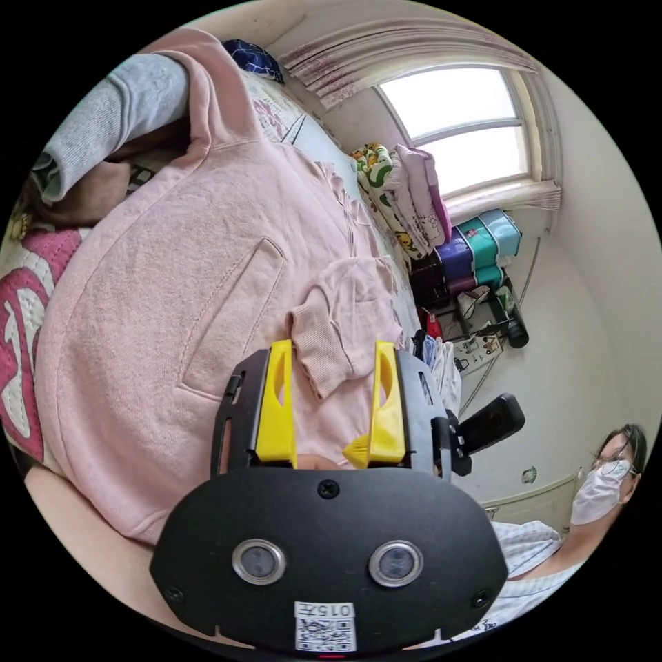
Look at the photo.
Between the point at [340, 390] and the point at [449, 282], what's the distance?
1: 92 cm
2: 151 cm
3: 56 cm
4: 247 cm

4

How far away does the point at [183, 289] sit from the point where this was shot?
1: 3 cm
2: 8 cm
3: 5 cm
4: 13 cm

4

Tell me how far it is between the point at [405, 233] and the point at [351, 188].
1: 133 cm
2: 44 cm
3: 77 cm

3

